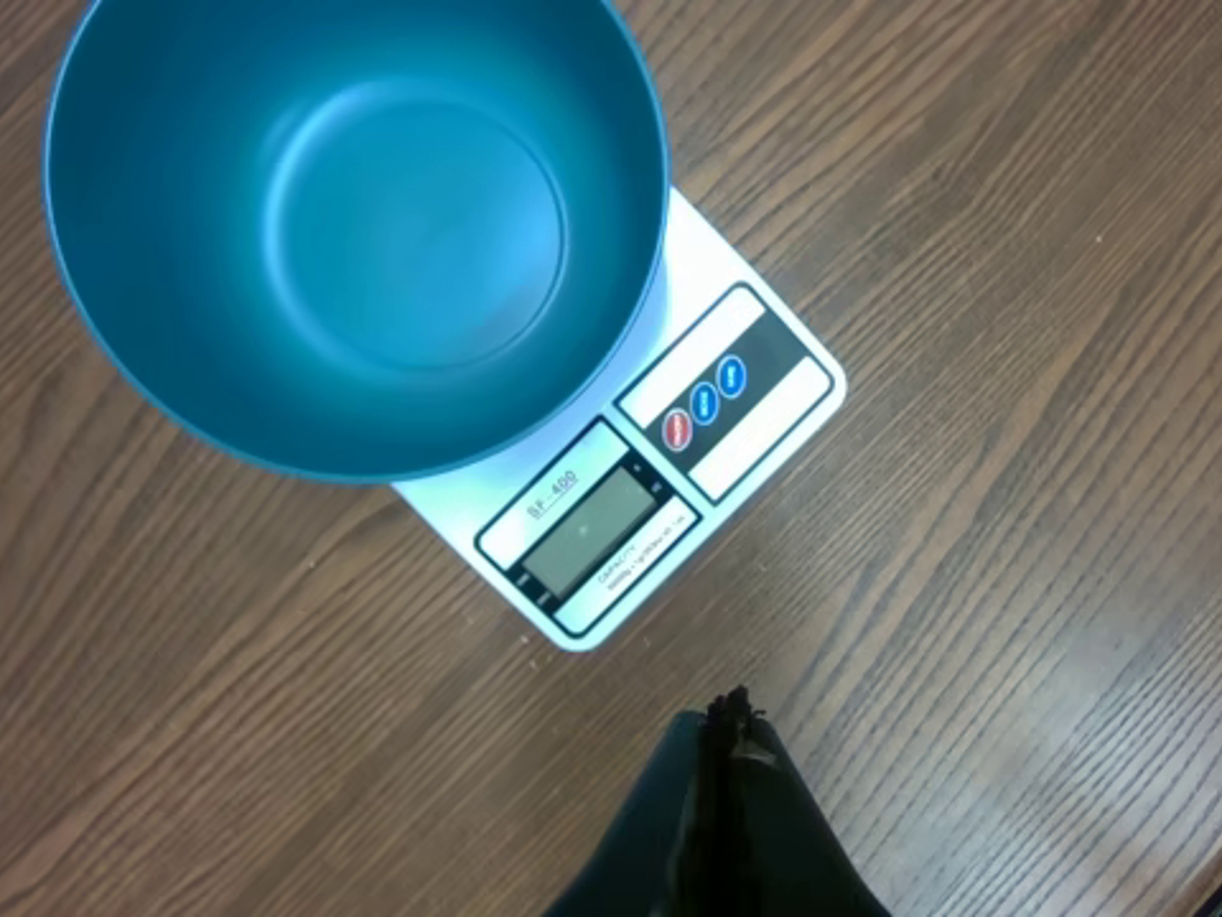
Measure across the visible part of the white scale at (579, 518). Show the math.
Real size ≈ 15.2 cm
Opposite edges: (482, 573), (768, 286)
Size in the image = √((768 − 482)² + (573 − 286)²) = 405 px
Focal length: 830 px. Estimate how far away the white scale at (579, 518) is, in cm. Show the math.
Distance from the camera = focal length × real size / size in the image = 830 × 15.2 / 405 = 31.2 cm
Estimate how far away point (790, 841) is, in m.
0.06
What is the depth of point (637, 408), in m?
0.31
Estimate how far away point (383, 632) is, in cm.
32.2
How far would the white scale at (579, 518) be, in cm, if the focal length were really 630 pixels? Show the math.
Distance from the camera = focal length × real size / size in the image = 630 × 15.2 / 405 = 23.6 cm
